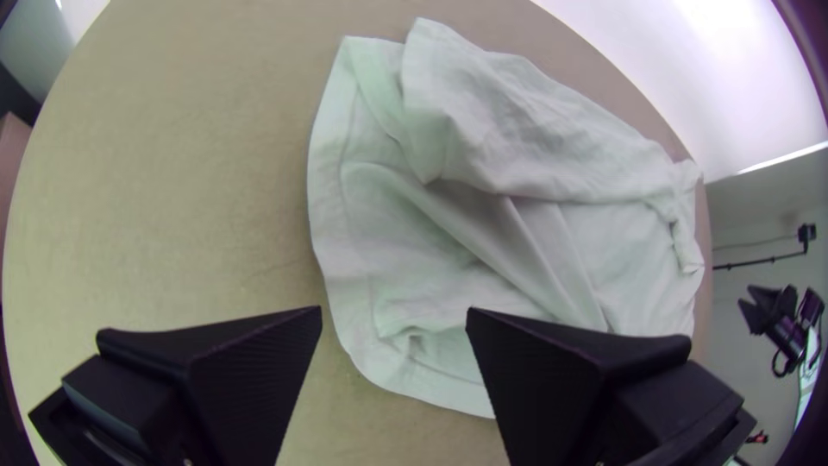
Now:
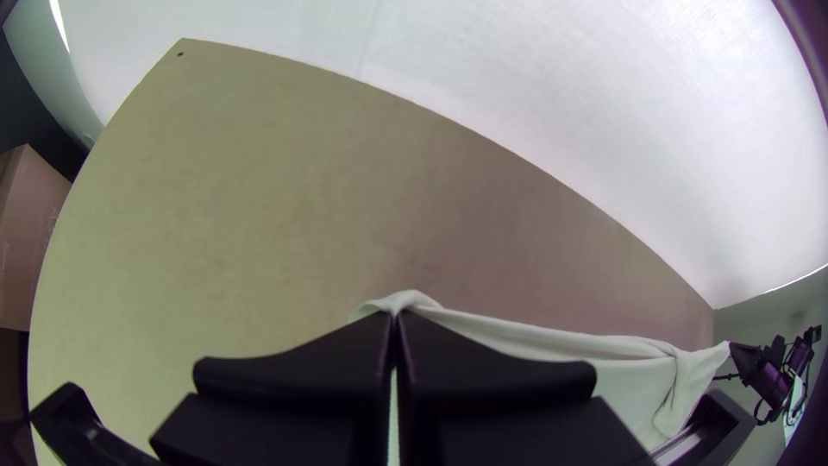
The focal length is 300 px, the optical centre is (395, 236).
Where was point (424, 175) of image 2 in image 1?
out of view
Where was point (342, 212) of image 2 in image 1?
out of view
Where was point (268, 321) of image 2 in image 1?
[286, 26]
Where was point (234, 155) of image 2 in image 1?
out of view
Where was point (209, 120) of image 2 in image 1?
out of view
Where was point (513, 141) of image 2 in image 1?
out of view
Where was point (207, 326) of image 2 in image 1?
[228, 39]
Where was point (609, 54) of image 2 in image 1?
out of view
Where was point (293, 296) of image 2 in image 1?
[308, 12]
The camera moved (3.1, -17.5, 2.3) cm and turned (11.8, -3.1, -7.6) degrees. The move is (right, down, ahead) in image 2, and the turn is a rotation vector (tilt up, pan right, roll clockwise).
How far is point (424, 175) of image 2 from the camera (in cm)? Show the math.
Match in image 1: out of view, so can't triangulate
Depth: about 23.7 cm
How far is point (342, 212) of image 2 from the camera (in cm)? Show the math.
Match in image 1: out of view, so can't triangulate
Depth: about 20.8 cm
